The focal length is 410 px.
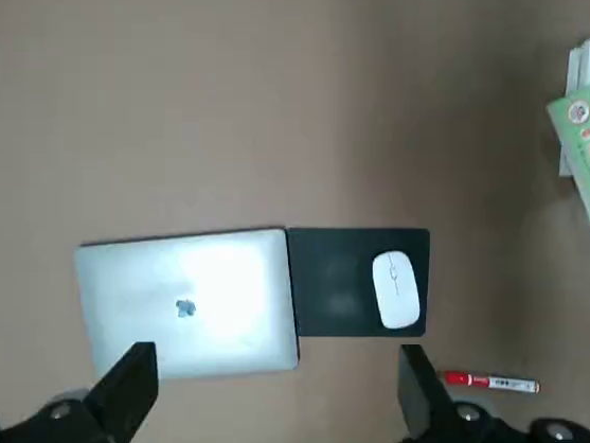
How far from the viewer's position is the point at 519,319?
1.994 ft

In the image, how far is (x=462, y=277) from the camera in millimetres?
600

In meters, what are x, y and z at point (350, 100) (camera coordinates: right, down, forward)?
(0.077, -0.169, 0.567)

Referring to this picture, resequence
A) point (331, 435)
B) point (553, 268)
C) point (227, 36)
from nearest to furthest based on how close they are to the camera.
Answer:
point (227, 36), point (553, 268), point (331, 435)

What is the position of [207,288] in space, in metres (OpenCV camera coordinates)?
(-0.126, 0.097, 0.596)

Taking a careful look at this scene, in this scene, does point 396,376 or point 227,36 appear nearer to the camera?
point 227,36

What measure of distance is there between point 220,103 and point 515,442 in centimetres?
54.6

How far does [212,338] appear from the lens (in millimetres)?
606

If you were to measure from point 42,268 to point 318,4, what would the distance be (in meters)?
0.55

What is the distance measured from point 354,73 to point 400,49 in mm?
72

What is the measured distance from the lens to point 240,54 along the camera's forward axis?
561 mm

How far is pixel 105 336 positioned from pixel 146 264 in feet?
0.42

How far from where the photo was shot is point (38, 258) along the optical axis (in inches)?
23.86

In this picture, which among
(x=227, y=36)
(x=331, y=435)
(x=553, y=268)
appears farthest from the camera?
(x=331, y=435)

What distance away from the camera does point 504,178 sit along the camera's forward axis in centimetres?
58.0

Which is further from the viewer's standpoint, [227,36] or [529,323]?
[529,323]

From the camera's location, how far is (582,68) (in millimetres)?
531

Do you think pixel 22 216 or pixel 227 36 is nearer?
pixel 227 36

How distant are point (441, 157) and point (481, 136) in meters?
0.06

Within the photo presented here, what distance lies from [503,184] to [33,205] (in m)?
0.68

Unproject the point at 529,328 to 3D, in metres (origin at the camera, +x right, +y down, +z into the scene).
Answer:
(0.352, 0.160, 0.609)

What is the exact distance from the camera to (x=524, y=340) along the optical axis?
61.2cm

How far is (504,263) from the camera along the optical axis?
0.60m
